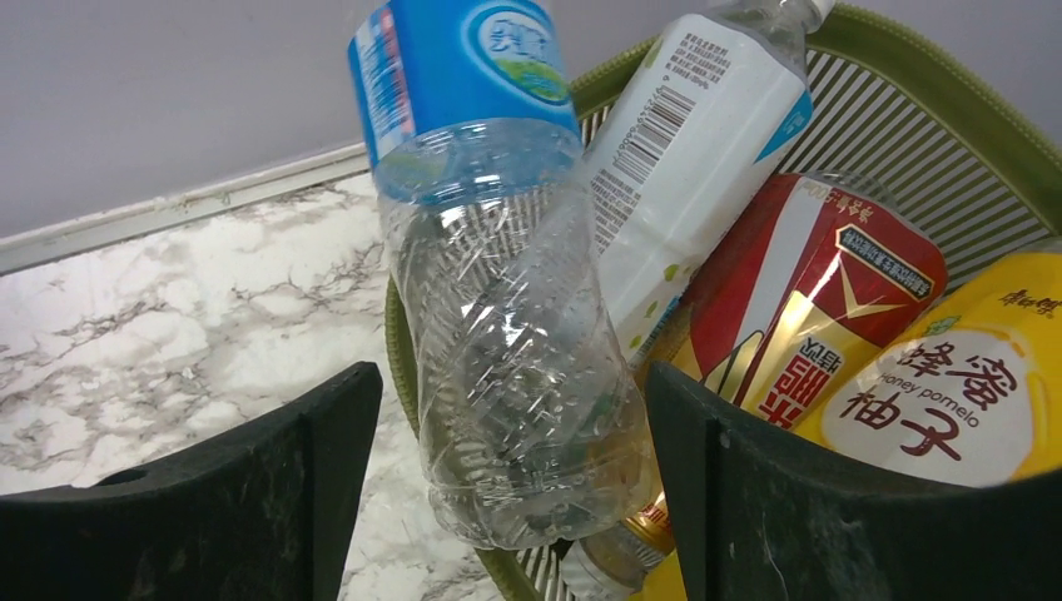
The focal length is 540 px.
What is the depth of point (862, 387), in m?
0.161
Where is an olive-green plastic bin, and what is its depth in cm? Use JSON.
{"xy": [916, 128], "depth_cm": 23.1}
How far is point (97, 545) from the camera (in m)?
0.053
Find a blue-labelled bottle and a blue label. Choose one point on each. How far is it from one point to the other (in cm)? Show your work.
Blue-labelled bottle: pixel (532, 412), depth ≈ 14.8 cm
Blue label: pixel (455, 61), depth ≈ 14.0 cm
Difference across the image ≈ 9.5 cm
Depth difference = 14.8 − 14.0 = 0.8 cm
Total distance = √(difference across the image² + depth difference²) = √(9.5² + 0.8²) = 9.5 cm
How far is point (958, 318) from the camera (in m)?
0.161
